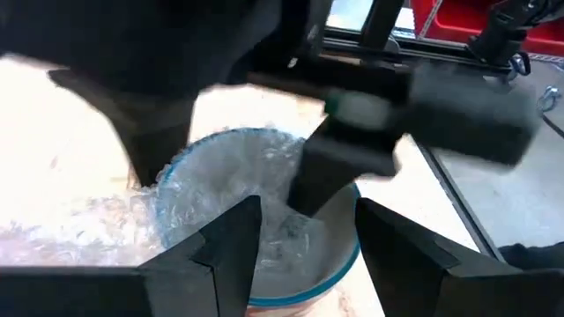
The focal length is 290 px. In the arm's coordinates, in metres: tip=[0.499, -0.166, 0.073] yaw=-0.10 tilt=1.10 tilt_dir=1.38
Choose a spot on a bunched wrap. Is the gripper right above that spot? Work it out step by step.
Bunched wrap: pixel (274, 211)
Spot straight below the gripper: (310, 211)
Offset right in the image ≈ -0.013 m
Offset up in the image ≈ 0.003 m
Image right, in the arm's axes = (cos(yaw), sin(yaw)) = (cos(-0.10), sin(-0.10)) = (0.995, -0.100)
Image up, in the arm's axes = (-sin(yaw), cos(yaw)) = (0.100, 0.995)
Move = offset right × image right + offset up × image up = -0.013 × (0.995, -0.100) + 0.003 × (0.100, 0.995) = (-0.013, 0.004) m
Goal = tip + move = (0.499, -0.166) + (-0.013, 0.004) = (0.486, -0.162) m
Length of the move = √((-0.013)² + 0.004²) = 0.014 m
Lined up (within 0.02 m)? 0.014 < 0.02, so yes
